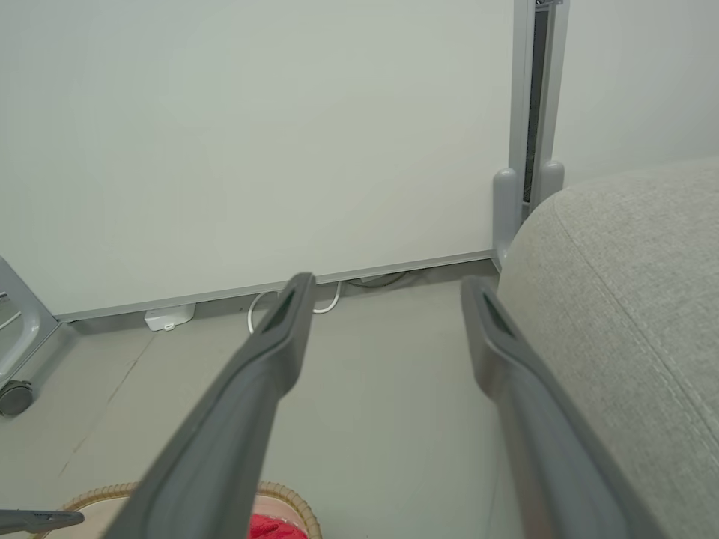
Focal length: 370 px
point-to-point distance the castered leg at x=11, y=397–the pale wall panel at x=213, y=135 (centimetres): 61.5
measured depth of pixel x=411, y=503 (centimetres): 45.0
d(pixel x=63, y=83, pixel x=255, y=276) (centimetres): 40.8
